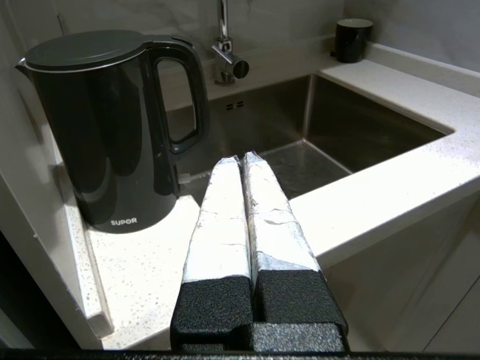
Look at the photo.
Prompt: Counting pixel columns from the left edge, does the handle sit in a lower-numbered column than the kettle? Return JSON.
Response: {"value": "no"}

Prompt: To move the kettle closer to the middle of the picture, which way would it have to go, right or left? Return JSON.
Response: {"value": "right"}

